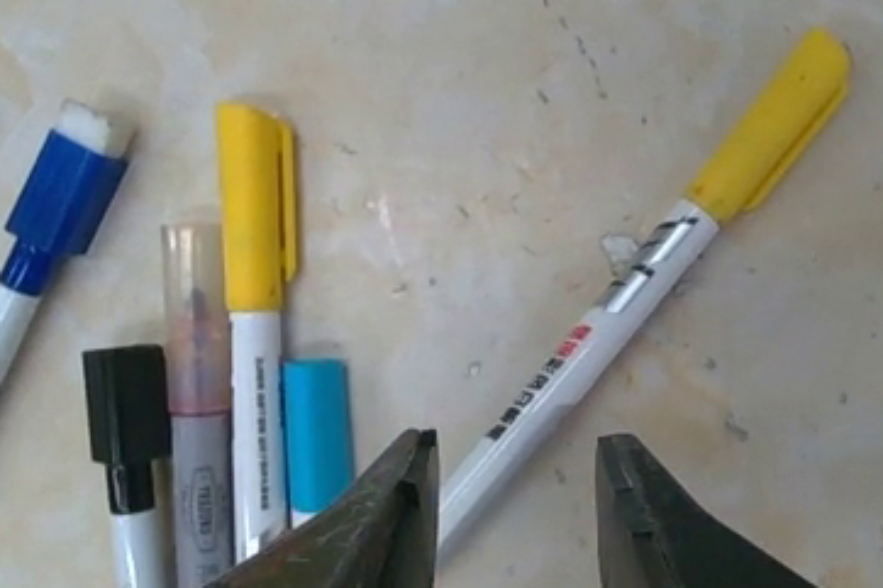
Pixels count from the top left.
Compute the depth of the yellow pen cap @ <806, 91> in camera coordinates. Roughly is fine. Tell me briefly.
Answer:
Roughly 7 in.
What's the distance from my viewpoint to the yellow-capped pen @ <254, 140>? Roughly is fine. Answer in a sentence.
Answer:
The depth is 7 in.
